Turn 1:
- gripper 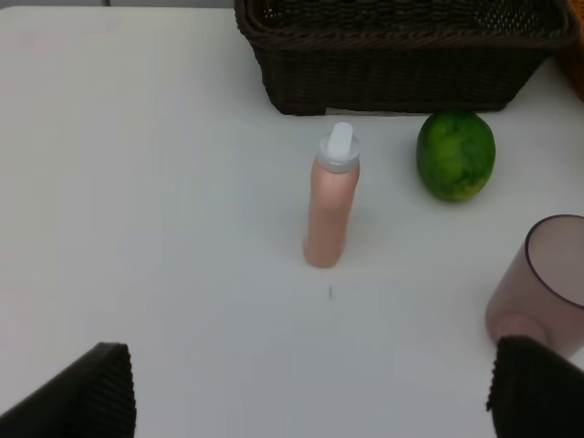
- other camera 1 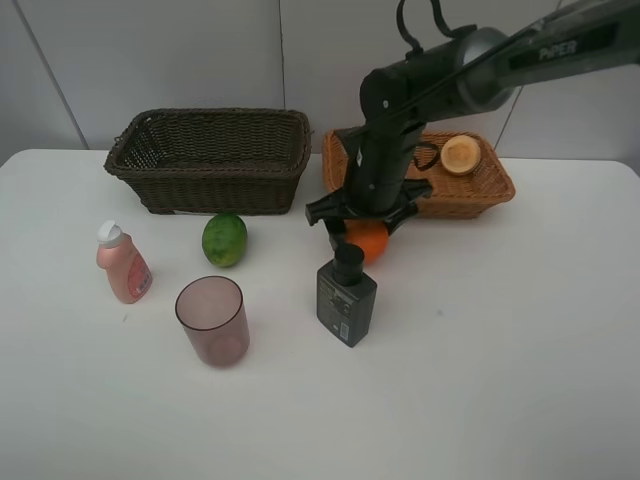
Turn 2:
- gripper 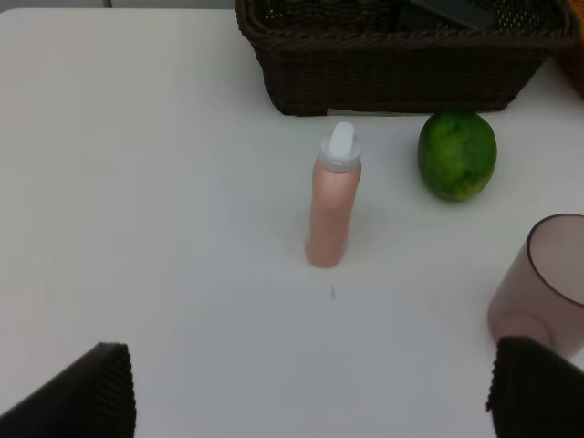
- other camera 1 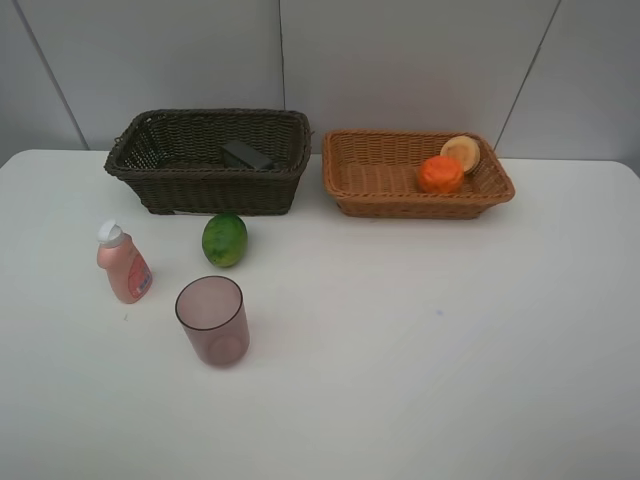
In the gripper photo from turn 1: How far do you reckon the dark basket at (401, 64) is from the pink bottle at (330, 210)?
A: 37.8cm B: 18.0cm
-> B
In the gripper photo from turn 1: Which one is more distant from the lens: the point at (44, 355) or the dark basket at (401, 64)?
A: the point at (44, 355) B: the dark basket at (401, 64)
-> B
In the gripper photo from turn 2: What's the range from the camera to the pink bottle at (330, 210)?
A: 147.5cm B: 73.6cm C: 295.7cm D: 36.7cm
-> D
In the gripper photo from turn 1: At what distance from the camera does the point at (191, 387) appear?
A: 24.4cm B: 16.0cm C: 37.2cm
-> C
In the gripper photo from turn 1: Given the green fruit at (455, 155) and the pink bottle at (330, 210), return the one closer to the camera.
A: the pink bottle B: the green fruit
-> A
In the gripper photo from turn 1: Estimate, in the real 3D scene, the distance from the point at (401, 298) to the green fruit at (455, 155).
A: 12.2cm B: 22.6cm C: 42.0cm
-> A
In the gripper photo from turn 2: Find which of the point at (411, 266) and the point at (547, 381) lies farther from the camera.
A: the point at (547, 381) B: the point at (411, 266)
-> B
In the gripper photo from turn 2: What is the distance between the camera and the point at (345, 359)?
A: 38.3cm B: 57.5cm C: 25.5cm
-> A
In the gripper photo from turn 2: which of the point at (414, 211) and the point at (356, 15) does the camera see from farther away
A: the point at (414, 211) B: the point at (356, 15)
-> B
